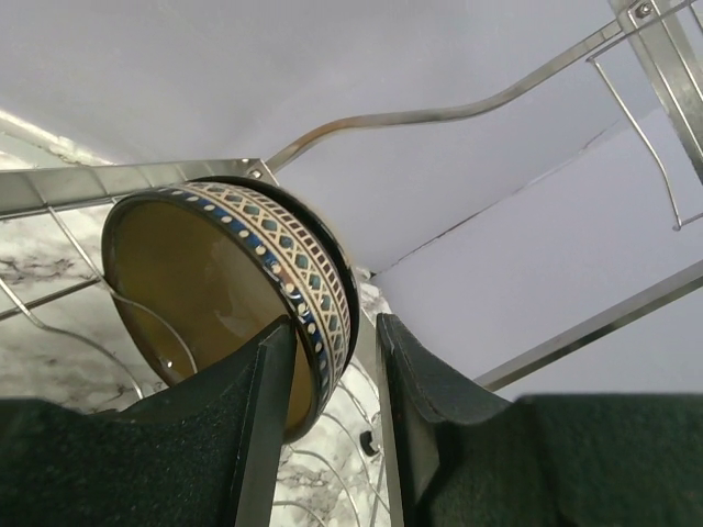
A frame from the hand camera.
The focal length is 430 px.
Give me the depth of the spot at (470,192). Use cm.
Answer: 65.8 cm
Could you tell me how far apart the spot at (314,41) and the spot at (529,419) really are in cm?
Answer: 33.3 cm
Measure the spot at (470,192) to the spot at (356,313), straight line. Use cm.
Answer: 53.5 cm
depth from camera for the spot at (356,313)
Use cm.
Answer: 17.1 cm
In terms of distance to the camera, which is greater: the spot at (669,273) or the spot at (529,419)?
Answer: the spot at (669,273)
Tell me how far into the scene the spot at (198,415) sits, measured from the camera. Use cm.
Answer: 6.4 cm
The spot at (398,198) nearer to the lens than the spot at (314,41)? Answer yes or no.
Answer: no
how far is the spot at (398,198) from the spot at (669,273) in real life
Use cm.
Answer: 40.7 cm
